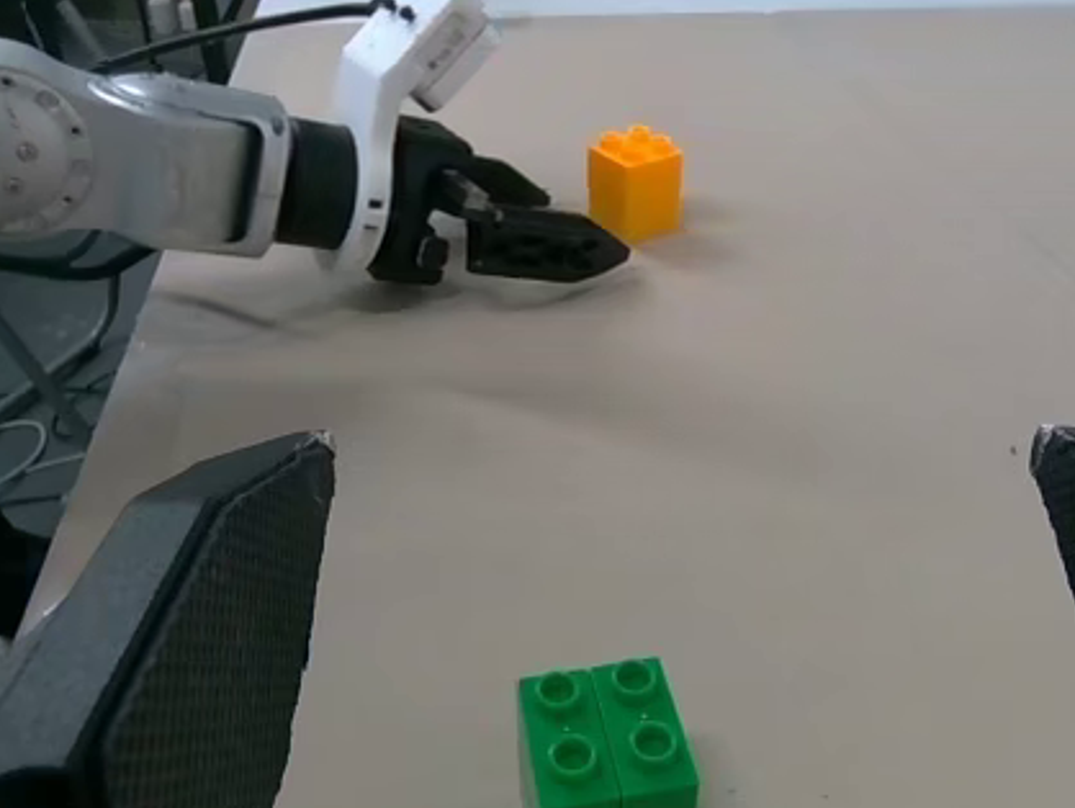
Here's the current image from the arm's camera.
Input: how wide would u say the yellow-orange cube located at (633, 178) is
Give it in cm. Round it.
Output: Around 4cm across.
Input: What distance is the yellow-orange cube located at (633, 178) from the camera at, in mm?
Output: The depth is 441mm.
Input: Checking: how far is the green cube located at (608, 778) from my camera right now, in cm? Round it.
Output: 19cm or so.
